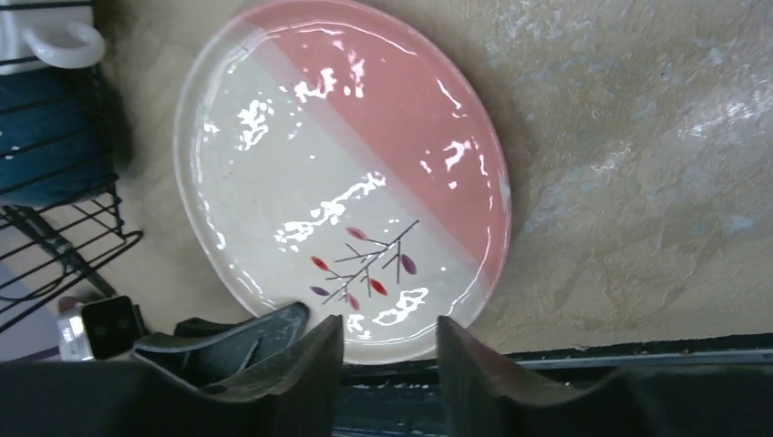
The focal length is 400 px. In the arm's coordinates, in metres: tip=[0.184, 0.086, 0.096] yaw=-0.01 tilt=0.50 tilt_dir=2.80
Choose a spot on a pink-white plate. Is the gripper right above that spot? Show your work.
Pink-white plate: at (342, 168)
Spot straight below the gripper: (456, 220)
Offset right in the picture ≈ -0.066 m
Offset up in the picture ≈ 0.016 m
Picture right, in the arm's axes = (cos(yaw), sin(yaw)) = (cos(-0.01), sin(-0.01)) = (1.000, -0.010)
Picture up, in the arm's axes = (-sin(yaw), cos(yaw)) = (0.010, 1.000)
Move = offset right * picture right + offset up * picture up = -0.066 * (1.000, -0.010) + 0.016 * (0.010, 1.000) = (-0.066, 0.017) m
Goal = tip + move = (0.184, 0.086) + (-0.066, 0.017) = (0.118, 0.103) m
Distance to move = sqrt((-0.066)^2 + 0.017^2) = 0.068 m
Lined up (within 0.02 m)? 0.068 >= 0.02, so no
